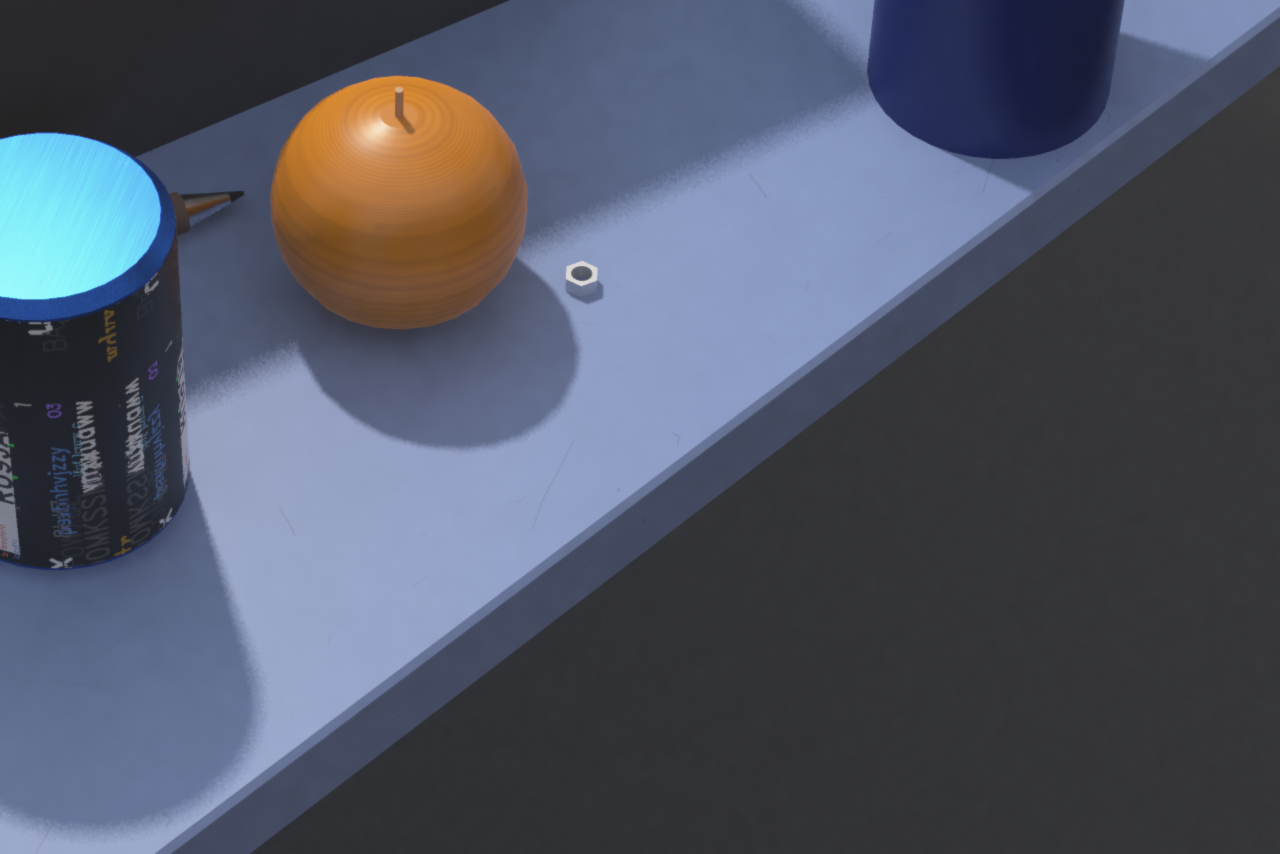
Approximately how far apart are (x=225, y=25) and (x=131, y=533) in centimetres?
19.3

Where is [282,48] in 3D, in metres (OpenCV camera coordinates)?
(-0.114, -0.121, 1.341)

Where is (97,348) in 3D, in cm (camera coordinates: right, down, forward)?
(-14.8, -2.1, 114.7)

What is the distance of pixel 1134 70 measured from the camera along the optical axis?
1381 millimetres

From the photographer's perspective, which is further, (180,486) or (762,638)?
(762,638)

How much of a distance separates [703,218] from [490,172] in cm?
10.1

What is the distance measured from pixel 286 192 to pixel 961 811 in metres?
0.809

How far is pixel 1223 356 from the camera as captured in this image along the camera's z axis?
2190mm

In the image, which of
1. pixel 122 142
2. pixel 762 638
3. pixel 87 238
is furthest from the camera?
pixel 762 638

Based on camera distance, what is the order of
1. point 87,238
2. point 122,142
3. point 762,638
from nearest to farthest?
point 87,238, point 122,142, point 762,638

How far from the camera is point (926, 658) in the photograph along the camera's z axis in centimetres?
203.9

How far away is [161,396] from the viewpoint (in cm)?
118.2

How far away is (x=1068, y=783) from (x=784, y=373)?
75.2cm

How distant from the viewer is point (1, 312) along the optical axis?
3.716 ft

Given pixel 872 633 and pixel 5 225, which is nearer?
pixel 5 225

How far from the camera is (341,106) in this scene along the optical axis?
125.2 cm

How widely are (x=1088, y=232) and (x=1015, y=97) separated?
3.048 feet

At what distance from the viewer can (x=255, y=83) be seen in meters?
1.344

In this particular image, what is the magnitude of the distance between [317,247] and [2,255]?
12.7cm

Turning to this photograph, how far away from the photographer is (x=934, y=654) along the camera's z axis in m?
2.041

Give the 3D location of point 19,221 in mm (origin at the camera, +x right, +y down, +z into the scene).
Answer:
(-171, -56, 1153)

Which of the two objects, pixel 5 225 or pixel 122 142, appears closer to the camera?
pixel 5 225

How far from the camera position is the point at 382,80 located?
1.263 meters
